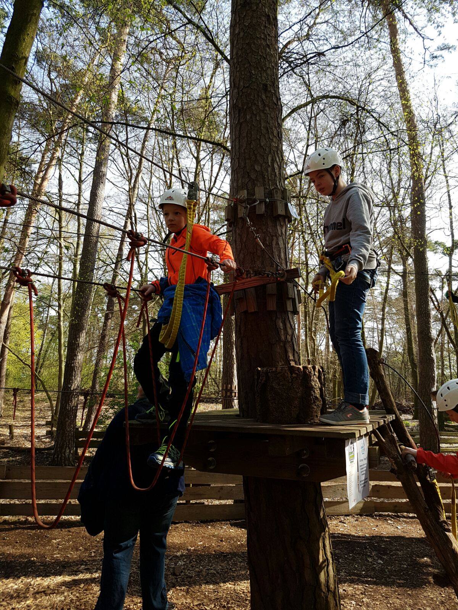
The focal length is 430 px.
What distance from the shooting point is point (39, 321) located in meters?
21.1

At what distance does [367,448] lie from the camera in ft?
7.75

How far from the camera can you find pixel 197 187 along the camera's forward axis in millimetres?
2549

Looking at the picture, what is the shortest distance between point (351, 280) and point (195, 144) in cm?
950

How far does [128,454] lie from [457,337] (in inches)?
350

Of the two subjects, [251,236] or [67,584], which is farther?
[67,584]

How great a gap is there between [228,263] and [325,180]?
0.91 m

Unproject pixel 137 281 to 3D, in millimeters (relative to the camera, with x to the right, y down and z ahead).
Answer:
(-2536, -662, 11820)

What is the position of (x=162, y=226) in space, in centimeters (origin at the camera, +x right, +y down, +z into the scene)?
(-195, -230, 1242)

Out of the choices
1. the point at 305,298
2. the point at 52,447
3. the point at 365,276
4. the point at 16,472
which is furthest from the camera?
the point at 305,298

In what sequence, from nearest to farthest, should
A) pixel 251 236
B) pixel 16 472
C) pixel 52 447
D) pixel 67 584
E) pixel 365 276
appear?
pixel 365 276, pixel 251 236, pixel 67 584, pixel 16 472, pixel 52 447

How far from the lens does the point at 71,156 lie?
1030cm

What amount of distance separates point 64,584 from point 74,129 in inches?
313

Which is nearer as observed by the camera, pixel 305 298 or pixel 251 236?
pixel 251 236

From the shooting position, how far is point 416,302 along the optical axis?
945 cm

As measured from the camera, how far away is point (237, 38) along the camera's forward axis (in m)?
3.39

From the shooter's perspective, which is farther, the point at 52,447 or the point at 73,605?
the point at 52,447

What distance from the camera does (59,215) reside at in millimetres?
11164

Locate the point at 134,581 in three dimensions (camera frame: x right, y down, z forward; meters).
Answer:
(-0.90, 2.63, 4.05)

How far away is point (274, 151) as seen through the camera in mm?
3170

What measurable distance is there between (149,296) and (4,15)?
4510 millimetres

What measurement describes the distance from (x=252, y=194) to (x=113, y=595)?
101 inches

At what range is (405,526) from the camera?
563 cm
